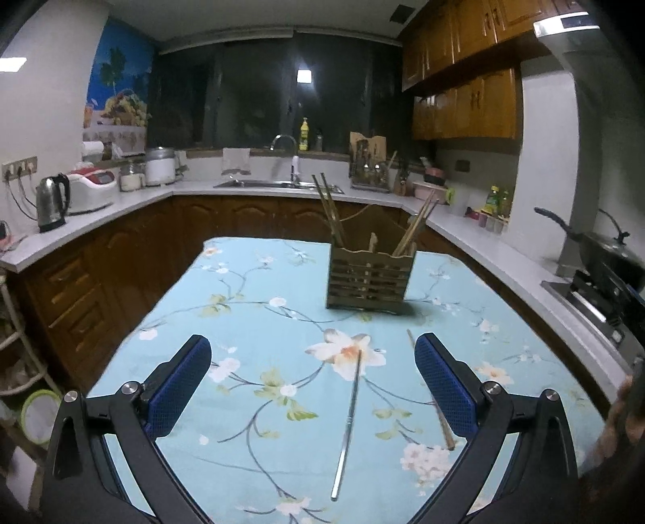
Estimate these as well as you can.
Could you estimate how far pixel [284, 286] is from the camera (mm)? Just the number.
507

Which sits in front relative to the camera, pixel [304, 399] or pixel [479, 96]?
pixel [304, 399]

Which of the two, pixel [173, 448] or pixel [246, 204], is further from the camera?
pixel [246, 204]

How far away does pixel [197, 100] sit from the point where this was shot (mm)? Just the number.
1715

